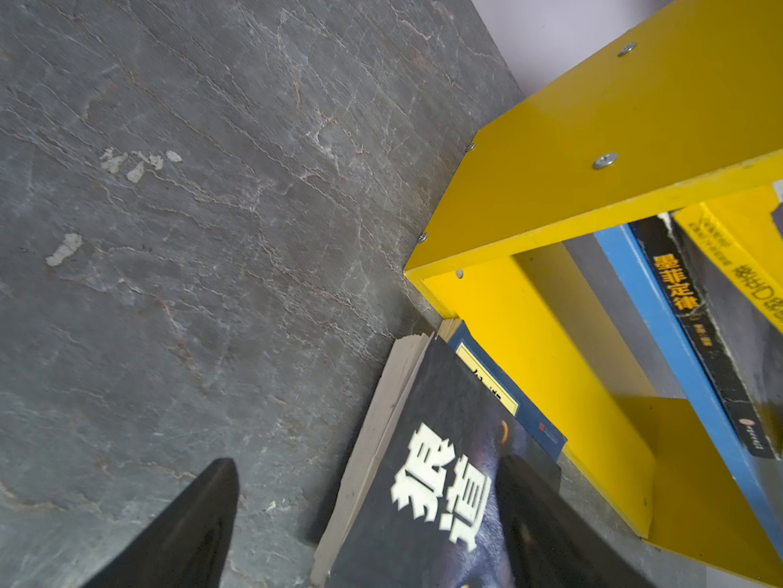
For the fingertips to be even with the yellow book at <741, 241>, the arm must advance 0.072 meters.
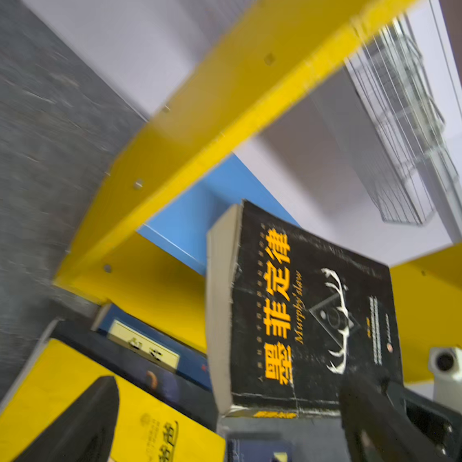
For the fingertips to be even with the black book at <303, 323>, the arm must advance 0.110 meters.
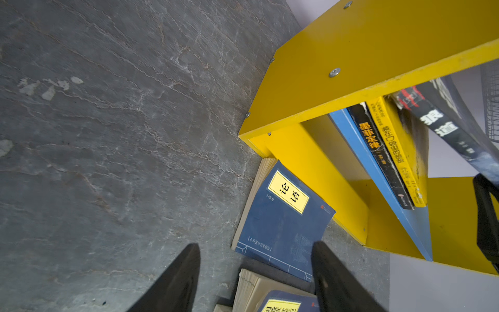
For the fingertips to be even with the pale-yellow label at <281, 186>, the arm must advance 0.162 meters.
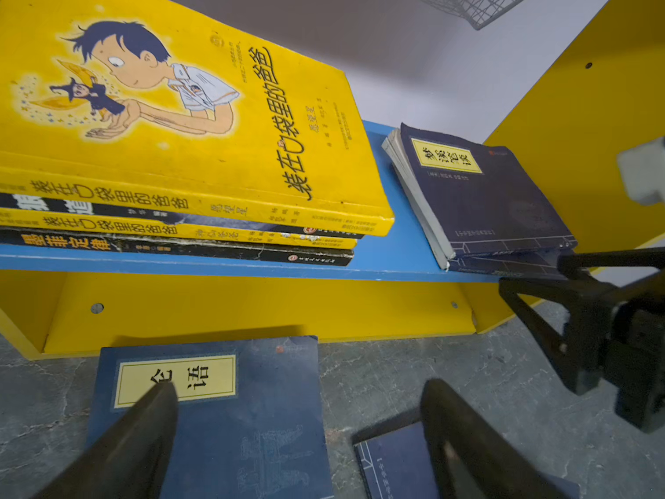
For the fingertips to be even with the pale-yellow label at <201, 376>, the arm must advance 0.112 meters.
